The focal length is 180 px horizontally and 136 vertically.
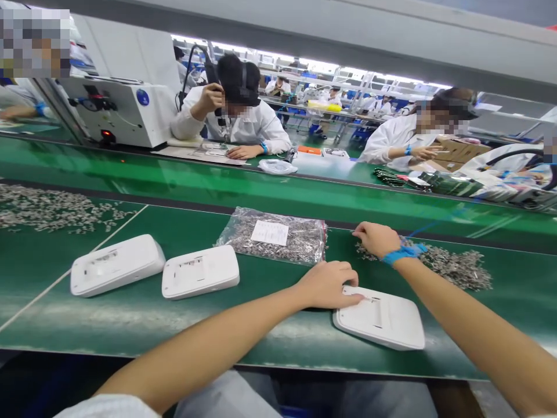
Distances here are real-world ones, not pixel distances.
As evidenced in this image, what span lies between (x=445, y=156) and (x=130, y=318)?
3.991 meters

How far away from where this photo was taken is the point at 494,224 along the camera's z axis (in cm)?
99.7

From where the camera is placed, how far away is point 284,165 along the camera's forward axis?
79.1 cm

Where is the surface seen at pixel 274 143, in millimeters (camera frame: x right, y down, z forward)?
(-17, -432, 913)

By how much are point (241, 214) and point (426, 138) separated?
4.302 feet

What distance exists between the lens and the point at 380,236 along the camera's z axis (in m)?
0.370

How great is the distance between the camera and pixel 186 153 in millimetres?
823

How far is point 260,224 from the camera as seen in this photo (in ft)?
1.435

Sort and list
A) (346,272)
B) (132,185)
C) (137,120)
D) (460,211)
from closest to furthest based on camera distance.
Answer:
(346,272)
(137,120)
(132,185)
(460,211)

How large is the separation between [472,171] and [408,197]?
1.134 feet

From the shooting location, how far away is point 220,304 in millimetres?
317

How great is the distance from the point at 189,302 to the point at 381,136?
131.4 centimetres

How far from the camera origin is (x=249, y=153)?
2.788ft

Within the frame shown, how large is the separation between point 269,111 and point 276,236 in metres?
0.879

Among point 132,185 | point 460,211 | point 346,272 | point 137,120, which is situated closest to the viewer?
point 346,272

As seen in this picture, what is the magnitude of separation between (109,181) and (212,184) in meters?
0.470

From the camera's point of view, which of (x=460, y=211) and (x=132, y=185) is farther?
(x=460, y=211)

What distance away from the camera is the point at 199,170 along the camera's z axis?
103.6cm

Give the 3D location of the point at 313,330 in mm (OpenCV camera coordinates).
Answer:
(58, 263, 298)

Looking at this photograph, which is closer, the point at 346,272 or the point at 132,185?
the point at 346,272

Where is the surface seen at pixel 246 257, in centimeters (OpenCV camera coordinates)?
(-7.0, 14.0, 39.7)

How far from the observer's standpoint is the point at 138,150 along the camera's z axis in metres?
0.783
